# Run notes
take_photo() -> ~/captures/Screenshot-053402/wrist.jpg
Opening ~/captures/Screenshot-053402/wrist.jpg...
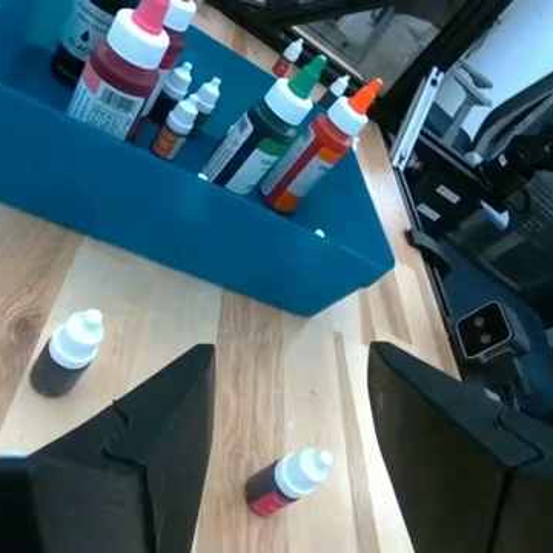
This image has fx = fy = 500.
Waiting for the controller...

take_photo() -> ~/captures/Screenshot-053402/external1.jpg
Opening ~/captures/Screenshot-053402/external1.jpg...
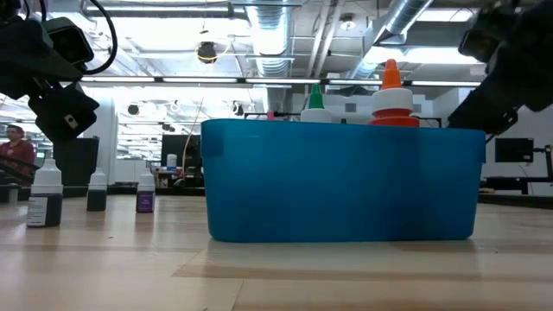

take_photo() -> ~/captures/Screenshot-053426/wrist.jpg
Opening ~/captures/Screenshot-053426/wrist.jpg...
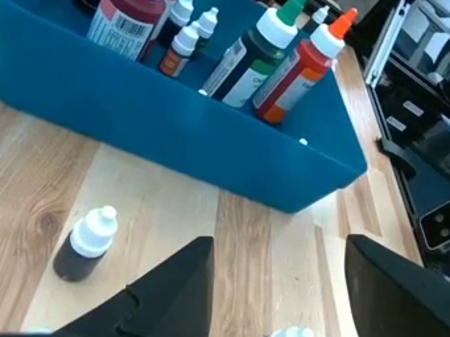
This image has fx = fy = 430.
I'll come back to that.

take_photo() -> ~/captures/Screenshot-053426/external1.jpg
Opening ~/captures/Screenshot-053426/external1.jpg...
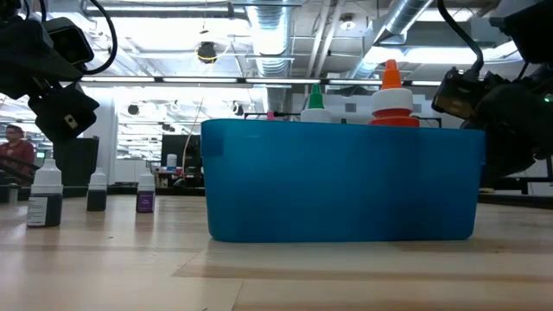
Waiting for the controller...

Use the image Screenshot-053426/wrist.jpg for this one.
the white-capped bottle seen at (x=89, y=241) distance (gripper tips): 11.2 cm.
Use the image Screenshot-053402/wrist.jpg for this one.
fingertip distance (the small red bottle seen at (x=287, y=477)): 12.4 cm.
